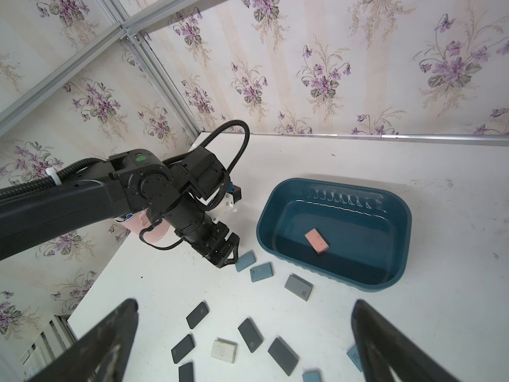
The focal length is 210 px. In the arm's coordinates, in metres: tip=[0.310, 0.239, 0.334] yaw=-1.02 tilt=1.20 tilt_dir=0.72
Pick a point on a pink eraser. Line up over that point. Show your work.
Pink eraser: pixel (313, 237)
Going straight down, the gripper lands at: (328, 365)
Gap right in the image ≈ 0.020 m, ignoring height (the point only appears left of the landing spot because of the viewpoint)
Gap up in the image ≈ 0.189 m
Image right, in the arm's axes = (cos(yaw), sin(yaw)) = (cos(-1.02), sin(-1.02)) = (0.523, -0.852)
Image up, in the arm's axes = (-sin(yaw), cos(yaw)) = (0.852, 0.523)
Move = gap right * image right + gap up * image up = 0.020 * (0.523, -0.852) + 0.189 * (0.852, 0.523) = (0.171, 0.082) m
Target = tip + move = (0.310, 0.239) + (0.171, 0.082) = (0.481, 0.321) m
Distance to move = sqrt(0.171^2 + 0.082^2) = 0.190 m
Lined up before the move (within 0.02 m)? 0.190 >= 0.02, so no
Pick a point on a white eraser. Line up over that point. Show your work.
White eraser: pixel (224, 350)
Going straight down, the gripper lands at: (328, 365)
Gap right in the image ≈ -0.175 m
Gap up in the image ≈ 0.022 m
Image right, in the arm's axes = (cos(yaw), sin(yaw)) = (cos(-1.02), sin(-1.02)) = (0.523, -0.852)
Image up, in the arm's axes = (-sin(yaw), cos(yaw)) = (0.852, 0.523)
Move = gap right * image right + gap up * image up = -0.175 * (0.523, -0.852) + 0.022 * (0.852, 0.523) = (-0.073, 0.161) m
Target = tip + move = (0.310, 0.239) + (-0.073, 0.161) = (0.237, 0.400) m
Distance to move = sqrt((-0.073)^2 + 0.161^2) = 0.177 m
Lined up before the move (within 0.02 m)? 0.177 >= 0.02, so no
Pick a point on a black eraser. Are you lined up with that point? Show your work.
Black eraser: pixel (184, 346)
Going straight down, the gripper lands at: (328, 365)
Gap right in the image ≈ -0.261 m
Gap up in the image ≈ 0.029 m
Image right, in the arm's axes = (cos(yaw), sin(yaw)) = (cos(-1.02), sin(-1.02)) = (0.523, -0.852)
Image up, in the arm's axes = (-sin(yaw), cos(yaw)) = (0.852, 0.523)
Move = gap right * image right + gap up * image up = -0.261 * (0.523, -0.852) + 0.029 * (0.852, 0.523) = (-0.112, 0.238) m
Target = tip + move = (0.310, 0.239) + (-0.112, 0.238) = (0.198, 0.477) m
Distance to move = sqrt((-0.112)^2 + 0.238^2) = 0.263 m
Lined up (within 0.02 m)? 0.263 >= 0.02, so no
